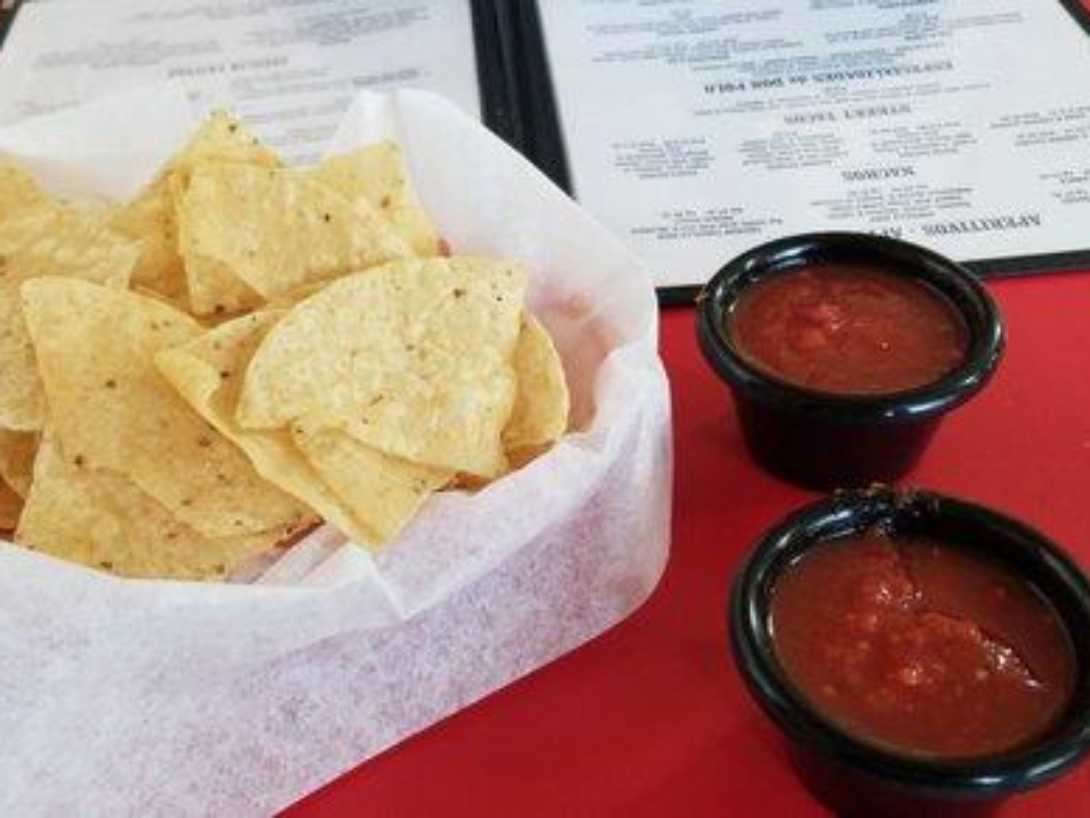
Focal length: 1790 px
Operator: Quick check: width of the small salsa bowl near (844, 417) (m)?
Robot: 0.062 m, roughly.
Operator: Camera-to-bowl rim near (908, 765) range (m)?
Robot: Approximately 0.317 m.
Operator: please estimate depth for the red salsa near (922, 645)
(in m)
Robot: The depth is 0.334 m.
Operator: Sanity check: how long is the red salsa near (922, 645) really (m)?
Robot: It's about 0.059 m long.
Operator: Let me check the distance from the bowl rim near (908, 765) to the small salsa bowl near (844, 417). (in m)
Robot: That's roughly 0.092 m.
